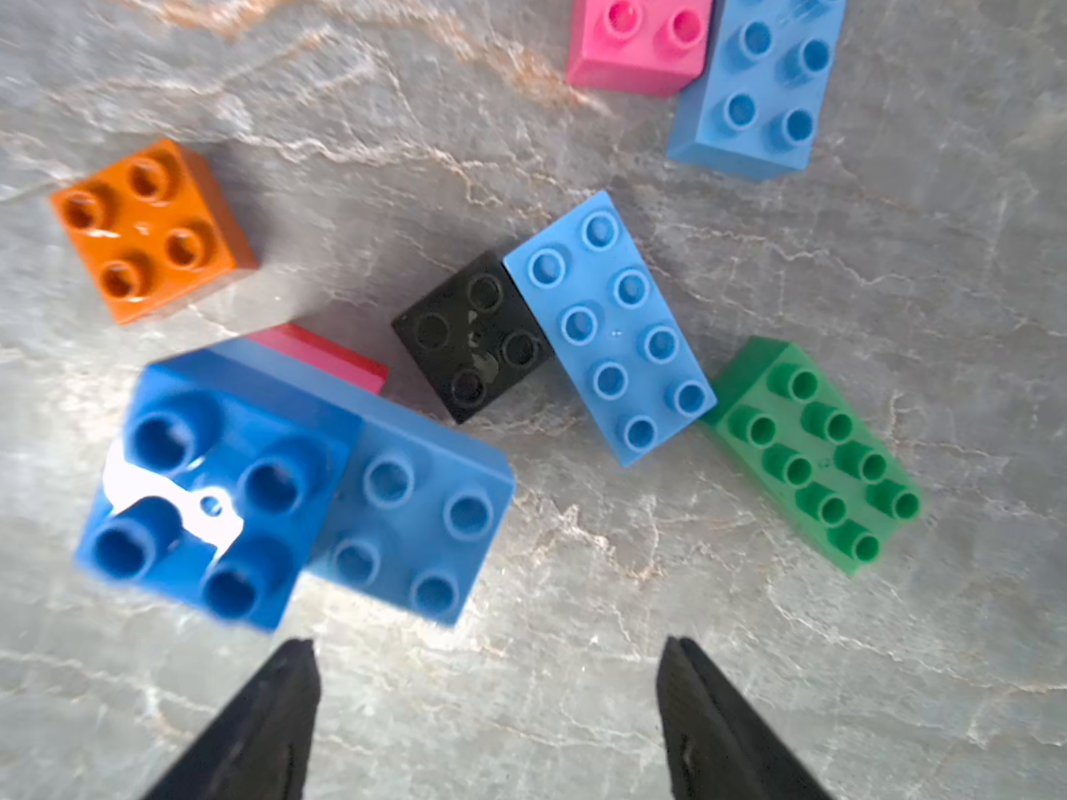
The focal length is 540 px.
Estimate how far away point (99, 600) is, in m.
0.159
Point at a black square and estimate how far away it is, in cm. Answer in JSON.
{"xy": [473, 336], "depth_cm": 13.9}
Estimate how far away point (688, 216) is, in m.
0.161
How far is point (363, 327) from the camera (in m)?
0.156
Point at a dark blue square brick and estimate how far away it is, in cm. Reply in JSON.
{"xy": [209, 499], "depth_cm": 8.4}
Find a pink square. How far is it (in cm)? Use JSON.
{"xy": [641, 4], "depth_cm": 13.4}
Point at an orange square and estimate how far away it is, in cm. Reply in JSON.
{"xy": [153, 232], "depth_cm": 12.9}
